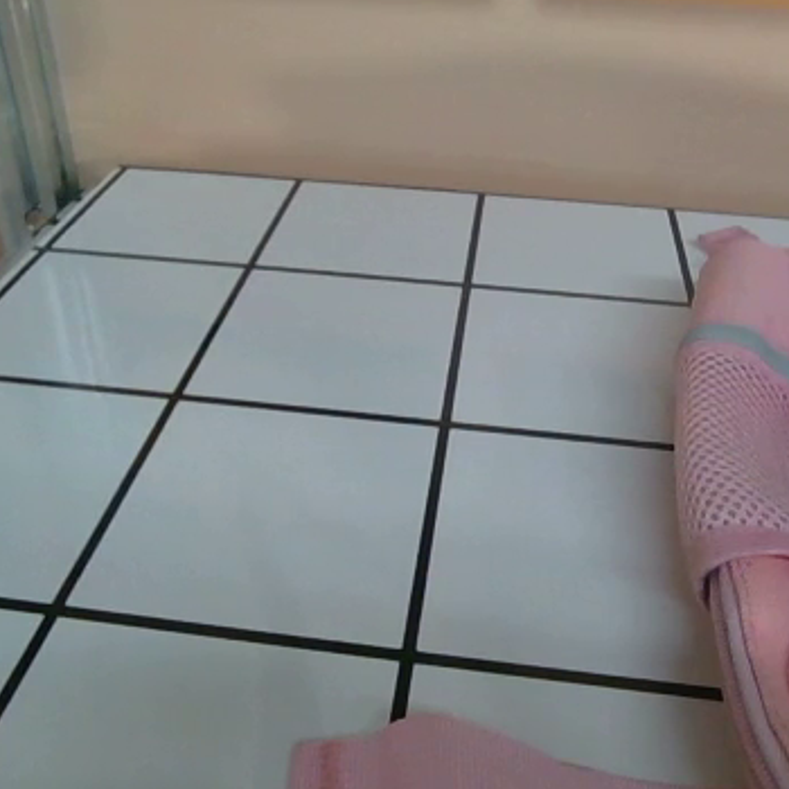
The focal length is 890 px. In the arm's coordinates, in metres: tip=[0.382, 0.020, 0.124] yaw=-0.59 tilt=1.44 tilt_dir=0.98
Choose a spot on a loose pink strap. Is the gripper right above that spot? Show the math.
Loose pink strap: at (485, 785)
Where the gripper would land: below the picture
Gap right in the picture ≈ 0.019 m
Gap up in the picture ≈ 0.060 m
Picture right, in the arm's axes = (cos(yaw), sin(yaw)) = (cos(-0.59), sin(-0.59)) = (0.831, -0.556)
Picture up, in the arm's axes = (-sin(yaw), cos(yaw)) = (0.556, 0.831)
Move = gap right × picture right + gap up × picture up = 0.019 × (0.831, -0.556) + 0.060 × (0.556, 0.831) = (0.049, 0.039) m
Goal = tip + move = (0.382, 0.020) + (0.049, 0.039) = (0.431, 0.059) m
Length of the move = √(0.049² + 0.039²) = 0.063 m
Lined up (within 0.02 m)? 0.063 ≥ 0.02, so no
